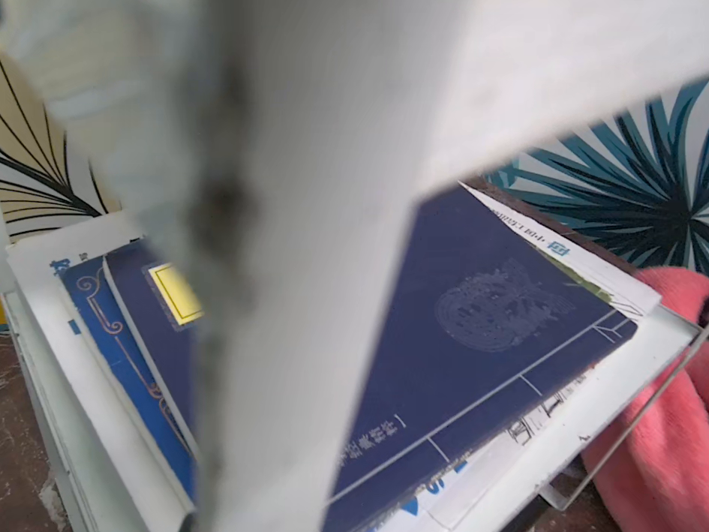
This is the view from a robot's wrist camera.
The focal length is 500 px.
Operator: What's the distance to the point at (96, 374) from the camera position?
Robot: 180 millimetres
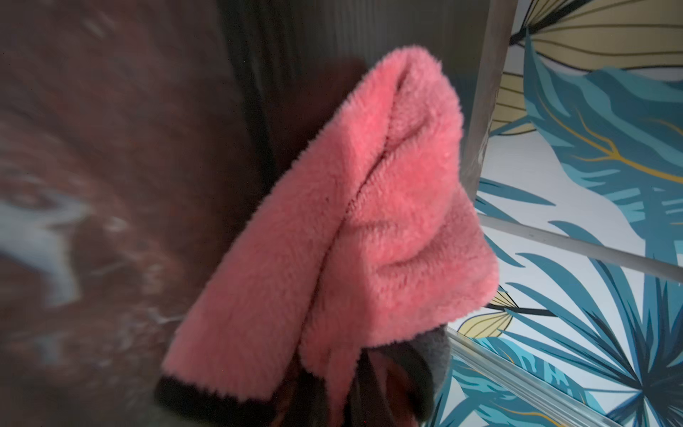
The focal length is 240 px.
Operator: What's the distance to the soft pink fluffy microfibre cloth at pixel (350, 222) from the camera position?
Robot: 82 millimetres
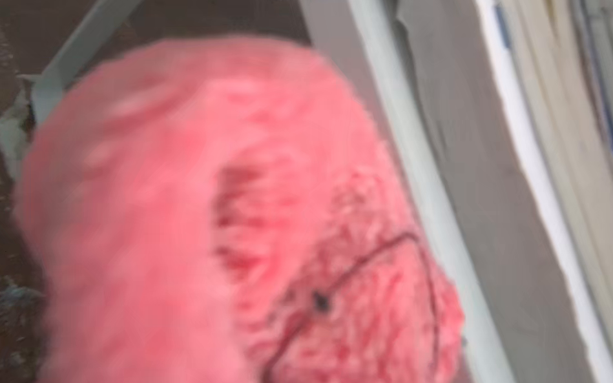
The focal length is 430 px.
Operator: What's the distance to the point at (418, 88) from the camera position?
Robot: 83 millimetres
